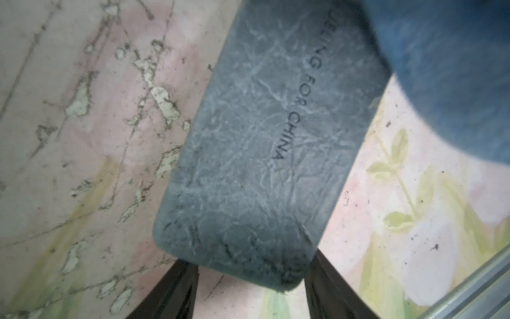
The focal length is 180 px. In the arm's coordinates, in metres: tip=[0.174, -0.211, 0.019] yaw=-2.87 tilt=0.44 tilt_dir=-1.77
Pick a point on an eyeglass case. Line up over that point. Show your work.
Eyeglass case: pixel (262, 166)
Going straight down, the gripper lands at: (248, 246)
Error right in the picture ≈ -0.002 m
Error up in the picture ≈ 0.049 m
Picture right, in the arm's axes = (cos(yaw), sin(yaw)) = (cos(-2.87), sin(-2.87)) = (-0.963, -0.268)
Picture up, in the arm's axes = (-sin(yaw), cos(yaw)) = (0.268, -0.963)
Move = error right × picture right + error up × picture up = -0.002 × (-0.963, -0.268) + 0.049 × (0.268, -0.963) = (0.015, -0.047) m
New position = tip + move = (0.174, -0.211) + (0.015, -0.047) = (0.189, -0.258) m
Distance to move = √(0.015² + (-0.047)²) = 0.049 m
Lined up before the move (within 0.02 m)? 0.049 ≥ 0.02, so no
